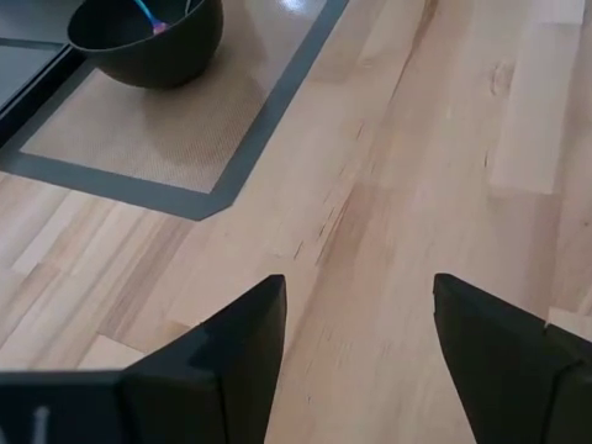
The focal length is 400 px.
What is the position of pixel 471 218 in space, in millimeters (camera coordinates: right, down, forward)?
(122, -2, 267)

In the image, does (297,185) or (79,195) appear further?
(79,195)

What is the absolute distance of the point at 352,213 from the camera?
292 mm

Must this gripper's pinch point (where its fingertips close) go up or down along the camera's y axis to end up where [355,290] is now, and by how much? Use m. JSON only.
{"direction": "down", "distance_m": 0.025}

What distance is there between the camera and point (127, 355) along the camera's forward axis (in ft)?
0.904

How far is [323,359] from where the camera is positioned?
24.1 centimetres

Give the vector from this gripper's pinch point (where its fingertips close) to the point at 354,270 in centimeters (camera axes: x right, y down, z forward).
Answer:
(2.1, 1.3, 15.9)

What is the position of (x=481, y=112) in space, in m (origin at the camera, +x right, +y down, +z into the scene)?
(0.152, -0.090, 0.316)

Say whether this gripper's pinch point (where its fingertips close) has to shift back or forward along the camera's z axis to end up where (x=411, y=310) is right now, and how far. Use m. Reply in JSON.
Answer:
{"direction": "forward", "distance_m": 0.135}

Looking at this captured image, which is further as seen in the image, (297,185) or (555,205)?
(297,185)

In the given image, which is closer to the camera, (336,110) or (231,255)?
(231,255)

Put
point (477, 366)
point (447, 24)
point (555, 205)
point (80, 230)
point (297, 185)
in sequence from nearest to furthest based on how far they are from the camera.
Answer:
point (477, 366)
point (555, 205)
point (297, 185)
point (80, 230)
point (447, 24)

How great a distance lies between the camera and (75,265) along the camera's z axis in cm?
33.1

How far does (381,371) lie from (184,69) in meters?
0.338

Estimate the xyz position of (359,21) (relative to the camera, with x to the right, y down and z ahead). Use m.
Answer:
(0.068, -0.213, 0.421)

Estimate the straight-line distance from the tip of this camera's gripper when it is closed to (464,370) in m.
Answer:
0.032

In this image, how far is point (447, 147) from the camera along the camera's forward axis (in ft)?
1.000

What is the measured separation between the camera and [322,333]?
0.818 feet

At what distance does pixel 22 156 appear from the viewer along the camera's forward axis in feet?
1.415

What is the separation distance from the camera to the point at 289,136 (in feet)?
1.152

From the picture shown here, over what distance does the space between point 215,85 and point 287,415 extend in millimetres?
323

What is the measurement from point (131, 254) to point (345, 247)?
0.557 ft

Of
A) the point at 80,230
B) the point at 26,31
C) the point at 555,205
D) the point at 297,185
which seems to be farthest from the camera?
the point at 26,31

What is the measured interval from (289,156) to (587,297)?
0.235 meters

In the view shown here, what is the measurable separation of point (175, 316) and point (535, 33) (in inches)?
15.55

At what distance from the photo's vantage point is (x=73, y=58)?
0.502m

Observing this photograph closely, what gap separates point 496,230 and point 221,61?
1.092 ft
